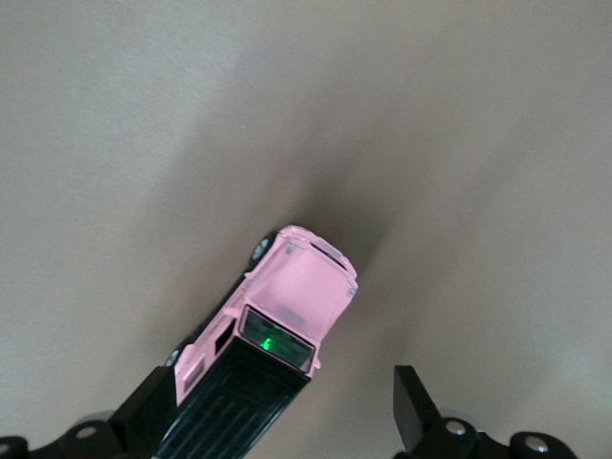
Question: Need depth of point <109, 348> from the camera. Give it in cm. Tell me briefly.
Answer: Measured from the camera, point <109, 348> is 20.1 centimetres away.

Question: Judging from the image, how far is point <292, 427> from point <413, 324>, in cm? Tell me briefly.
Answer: The distance of point <292, 427> from point <413, 324> is about 10.2 centimetres.

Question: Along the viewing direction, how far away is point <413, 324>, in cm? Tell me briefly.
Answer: The distance from the camera to point <413, 324> is 22.9 centimetres.

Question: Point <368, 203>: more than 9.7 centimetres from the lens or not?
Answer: Yes

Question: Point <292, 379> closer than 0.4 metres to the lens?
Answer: Yes

